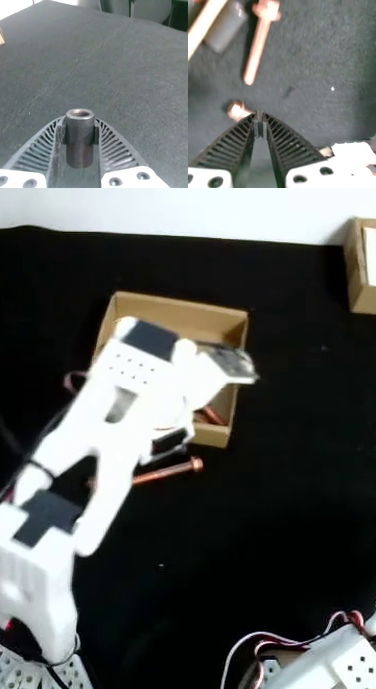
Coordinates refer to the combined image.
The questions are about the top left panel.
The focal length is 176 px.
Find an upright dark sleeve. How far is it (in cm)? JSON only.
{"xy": [79, 137], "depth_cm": 11.9}
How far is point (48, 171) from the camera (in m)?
0.082
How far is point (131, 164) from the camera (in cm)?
8.6
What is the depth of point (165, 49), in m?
0.333
